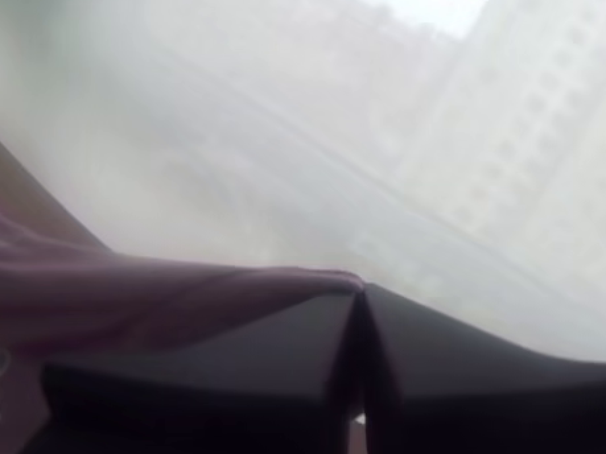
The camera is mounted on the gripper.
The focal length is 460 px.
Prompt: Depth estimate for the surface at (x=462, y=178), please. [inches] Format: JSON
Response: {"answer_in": 20.7}

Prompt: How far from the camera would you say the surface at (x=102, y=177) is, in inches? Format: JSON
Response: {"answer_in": 28.9}

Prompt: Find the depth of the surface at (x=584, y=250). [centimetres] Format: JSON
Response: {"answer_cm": 49.5}

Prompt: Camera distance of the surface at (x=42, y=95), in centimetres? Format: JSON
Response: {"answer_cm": 74.2}

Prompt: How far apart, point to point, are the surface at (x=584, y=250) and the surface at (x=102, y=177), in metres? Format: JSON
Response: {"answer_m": 0.752}

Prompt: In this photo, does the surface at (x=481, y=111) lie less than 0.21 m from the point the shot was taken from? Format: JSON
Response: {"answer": false}

